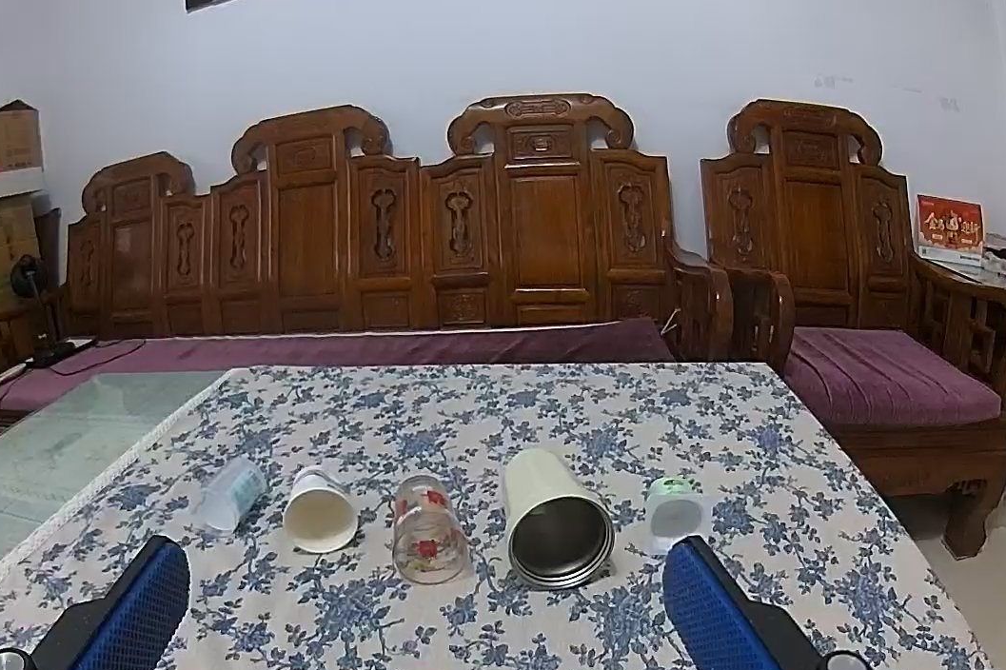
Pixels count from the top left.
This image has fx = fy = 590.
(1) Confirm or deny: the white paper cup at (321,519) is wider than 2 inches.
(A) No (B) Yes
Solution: (B) Yes
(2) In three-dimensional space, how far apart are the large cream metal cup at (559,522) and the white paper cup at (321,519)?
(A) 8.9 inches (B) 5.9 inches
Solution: (A) 8.9 inches
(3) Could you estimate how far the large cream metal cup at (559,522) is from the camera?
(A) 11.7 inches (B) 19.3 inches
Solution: (B) 19.3 inches
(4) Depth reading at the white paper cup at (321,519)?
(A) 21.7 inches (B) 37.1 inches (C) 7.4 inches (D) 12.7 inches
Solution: (A) 21.7 inches
